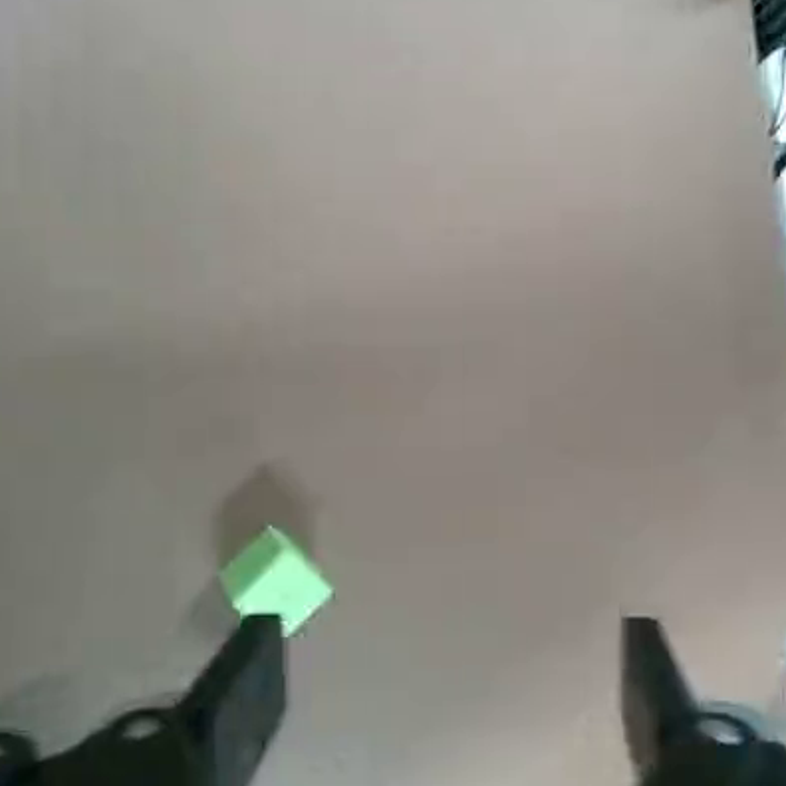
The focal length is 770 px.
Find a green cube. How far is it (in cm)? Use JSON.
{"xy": [276, 578], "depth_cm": 19.5}
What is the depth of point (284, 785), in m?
0.238
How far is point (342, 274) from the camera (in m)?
0.213
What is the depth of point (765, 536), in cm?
33.3
